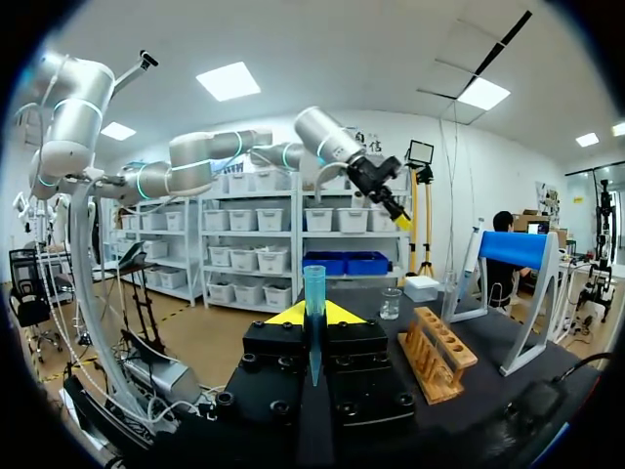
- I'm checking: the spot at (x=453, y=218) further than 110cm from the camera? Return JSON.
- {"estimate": true}
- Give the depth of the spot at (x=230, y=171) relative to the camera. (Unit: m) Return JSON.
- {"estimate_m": 2.659}
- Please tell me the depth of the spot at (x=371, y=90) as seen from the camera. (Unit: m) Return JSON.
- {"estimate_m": 2.023}
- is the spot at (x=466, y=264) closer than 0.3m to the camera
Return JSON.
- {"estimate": false}
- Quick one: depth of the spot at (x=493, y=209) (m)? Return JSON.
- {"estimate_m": 2.307}
